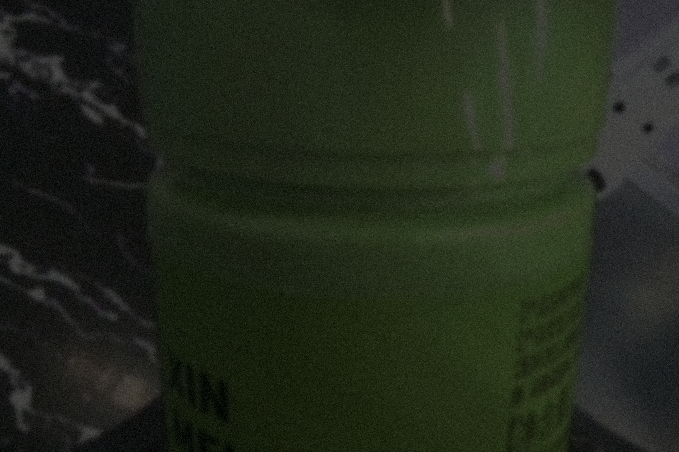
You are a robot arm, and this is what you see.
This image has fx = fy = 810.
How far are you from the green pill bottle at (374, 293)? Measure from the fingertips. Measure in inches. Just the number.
3.2
